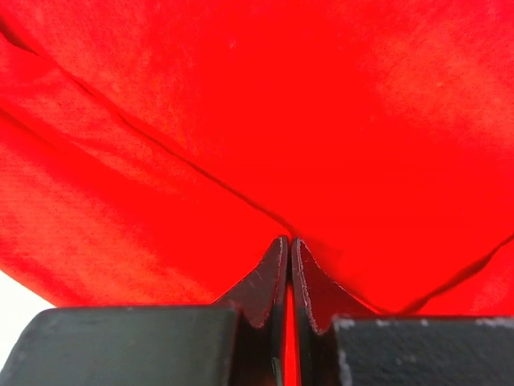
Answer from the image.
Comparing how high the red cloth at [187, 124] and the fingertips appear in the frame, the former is higher.
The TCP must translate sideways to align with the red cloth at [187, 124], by 42 mm to the left.
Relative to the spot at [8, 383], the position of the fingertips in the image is higher.
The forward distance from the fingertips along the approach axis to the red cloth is 37 mm.
